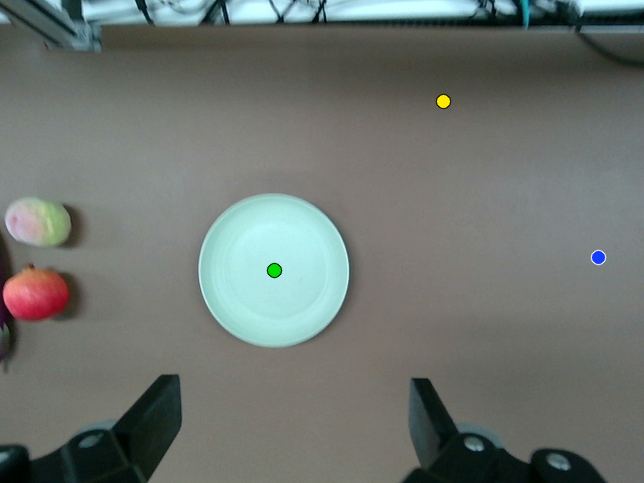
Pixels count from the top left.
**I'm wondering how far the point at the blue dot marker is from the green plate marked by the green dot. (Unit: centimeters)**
Approx. 49.0 centimeters.

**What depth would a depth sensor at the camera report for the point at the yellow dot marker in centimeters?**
Approx. 59.0 centimeters.

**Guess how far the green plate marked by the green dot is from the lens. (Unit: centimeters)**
Approx. 59.9 centimeters.

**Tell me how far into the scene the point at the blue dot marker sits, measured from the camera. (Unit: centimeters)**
Approx. 58.1 centimeters.

